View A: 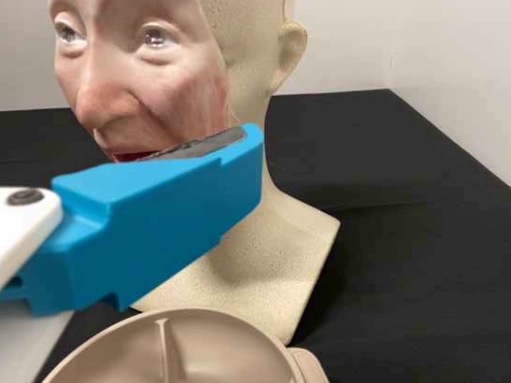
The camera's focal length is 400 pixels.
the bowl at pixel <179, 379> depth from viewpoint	30.2 centimeters.
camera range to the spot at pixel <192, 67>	22.7 centimeters.
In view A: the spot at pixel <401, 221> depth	47.8 centimeters.
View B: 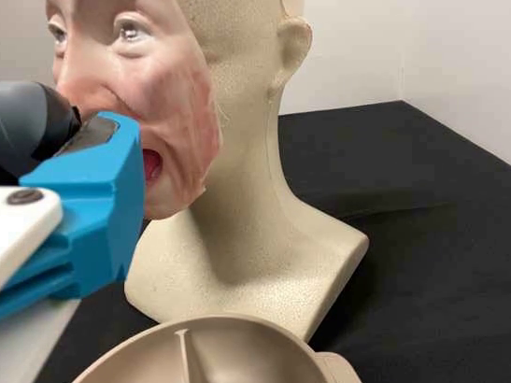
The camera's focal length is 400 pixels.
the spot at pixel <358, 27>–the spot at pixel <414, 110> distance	21.9 centimeters.
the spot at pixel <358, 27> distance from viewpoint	87.2 centimeters.
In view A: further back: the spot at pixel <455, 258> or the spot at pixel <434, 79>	The spot at pixel <434, 79>.
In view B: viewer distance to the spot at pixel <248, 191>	32.0 centimeters.
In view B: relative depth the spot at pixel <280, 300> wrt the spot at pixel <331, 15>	-54.3 centimeters.
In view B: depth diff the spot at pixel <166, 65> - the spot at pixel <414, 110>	-61.7 centimeters.
